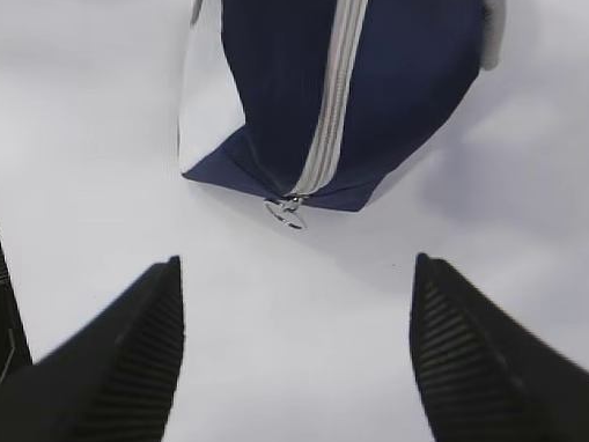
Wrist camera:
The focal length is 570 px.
i need the depth for the bag @ (335, 49)
Use a full sentence.
=> The photo places the bag @ (335, 49) at a depth of 9.1 inches.
Is distance camera to the surface at (564, 112) smaller than 40 inches? Reply YES or NO.
=> YES
Tell me the distance from the viewpoint to the surface at (303, 140). Use a full sentence.
=> The surface at (303, 140) appears at a camera distance of 10.3 inches.
From the camera, how far is the surface at (171, 387)? Use a full sentence.
=> As far as I can tell, the surface at (171, 387) is 4.5 inches from the camera.
